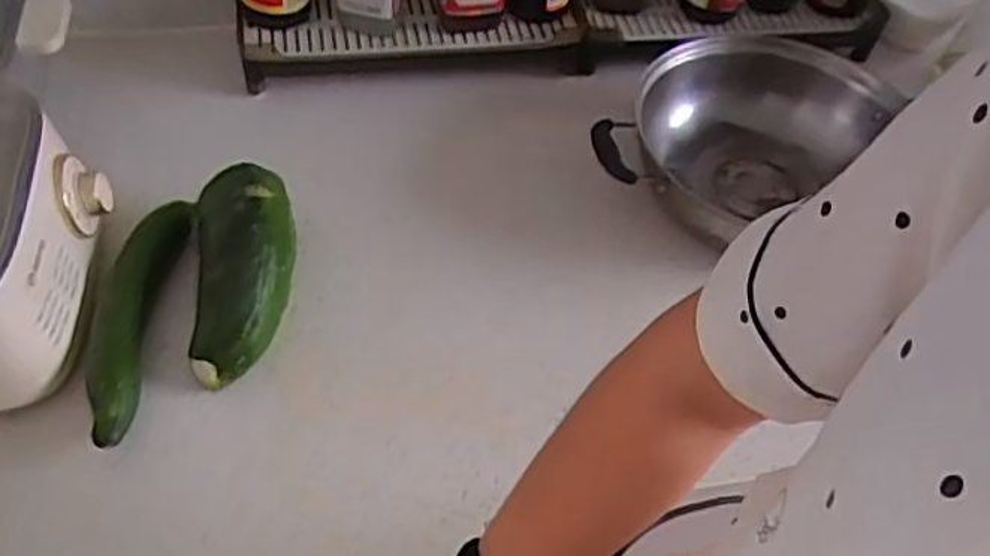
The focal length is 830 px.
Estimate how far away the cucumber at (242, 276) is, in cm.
63.8
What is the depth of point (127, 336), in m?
0.601
